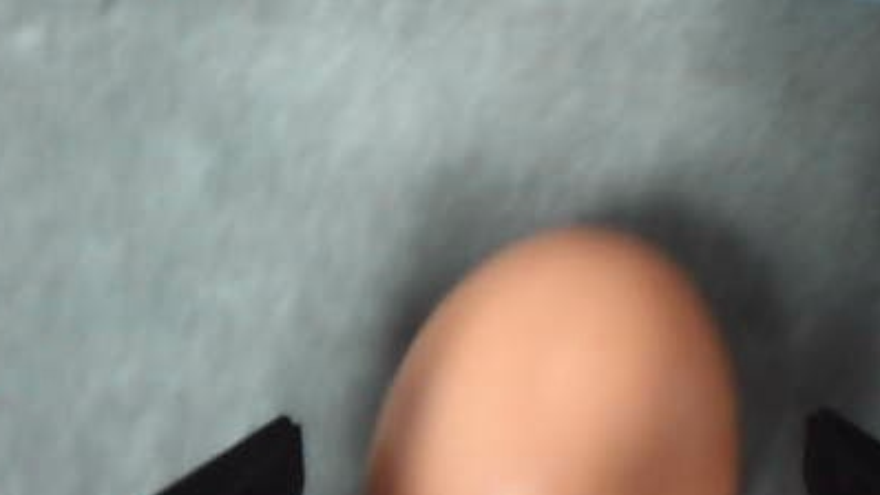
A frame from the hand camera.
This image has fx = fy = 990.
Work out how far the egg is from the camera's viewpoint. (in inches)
4.2
